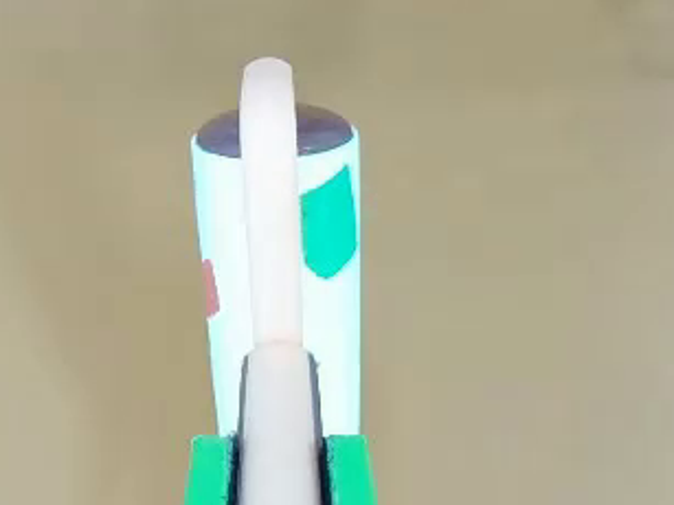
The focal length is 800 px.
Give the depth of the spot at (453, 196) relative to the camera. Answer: 43.2 centimeters
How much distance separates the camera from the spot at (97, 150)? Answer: 40.8 centimeters
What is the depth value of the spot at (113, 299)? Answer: 42.3 centimeters
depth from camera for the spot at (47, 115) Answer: 40.2 centimeters
